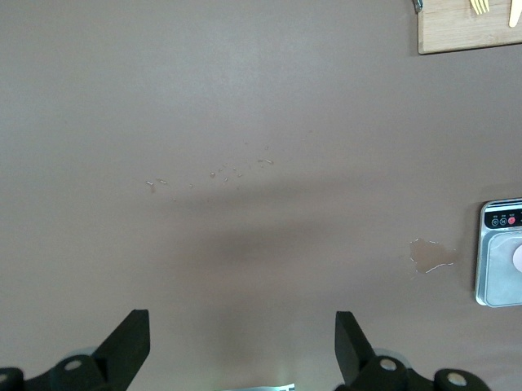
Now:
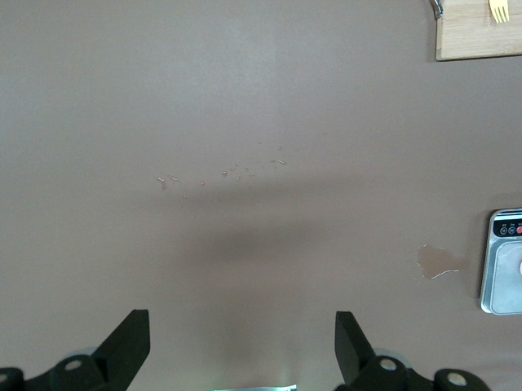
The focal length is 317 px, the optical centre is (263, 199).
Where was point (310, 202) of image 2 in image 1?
[299, 200]
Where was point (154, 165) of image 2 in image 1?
[142, 169]
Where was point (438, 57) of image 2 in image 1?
[420, 50]
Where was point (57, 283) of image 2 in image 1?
[52, 290]
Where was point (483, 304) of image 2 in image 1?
[478, 296]
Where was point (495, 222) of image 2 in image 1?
[486, 214]
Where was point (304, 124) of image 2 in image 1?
[289, 122]
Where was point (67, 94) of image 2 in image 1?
[53, 102]
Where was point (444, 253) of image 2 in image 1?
[437, 247]
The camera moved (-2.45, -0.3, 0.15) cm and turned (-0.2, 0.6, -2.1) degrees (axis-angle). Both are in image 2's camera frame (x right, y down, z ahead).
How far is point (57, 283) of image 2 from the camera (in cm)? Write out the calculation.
Same point in image 1: (52, 290)
Lens distortion: small
Corrected for the turn = (52, 290) rotated by (0.2, -0.6, 2.1) degrees = (44, 282)
Parallax in x = 44 - 57 = -13 px
Pixels from centre = 44 - 263 = -219 px
Depth = (focal length * move right - pixels from centre * move ahead) / parallax = (317 * (-2.45) - (-219) * 0.15) / (-13) = (-776.65 - (-32.85)) / (-13) = -743.8 / (-13) = 57.2 cm
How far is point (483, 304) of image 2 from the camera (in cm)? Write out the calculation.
Same point in image 1: (478, 296)
Lens distortion: small
Corrected for the turn = (478, 296) rotated by (0.2, -0.6, 2.1) degrees = (469, 302)
Parallax in x = 469 - 483 = -14 px
Pixels from centre = 469 - 263 = 206 px
Depth = (focal length * move right - pixels from centre * move ahead) / parallax = (317 * (-2.45) - 206 * 0.15) / (-14) = (-776.65 - 30.9) / (-14) = -807.55 / (-14) = 57.7 cm
